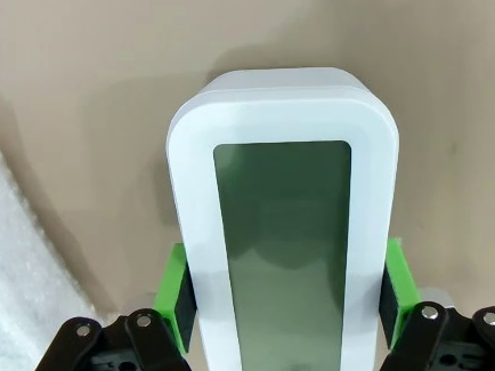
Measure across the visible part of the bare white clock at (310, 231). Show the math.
True size: about 6.0 cm
Endpoints: (181, 231), (387, 231)
Size in the image = 387 - 181 = 206 px
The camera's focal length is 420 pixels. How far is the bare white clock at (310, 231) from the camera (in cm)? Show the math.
Depth = focal length * true size / size in the image = 420 * 6.0 / 206 = 12.2 cm
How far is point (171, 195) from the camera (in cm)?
18.3
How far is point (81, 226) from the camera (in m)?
0.19
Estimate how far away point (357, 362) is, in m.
0.14
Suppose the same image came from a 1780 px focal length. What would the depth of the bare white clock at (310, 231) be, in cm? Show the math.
Depth = focal length * true size / size in the image = 1780 * 6.0 / 206 = 51.8 cm
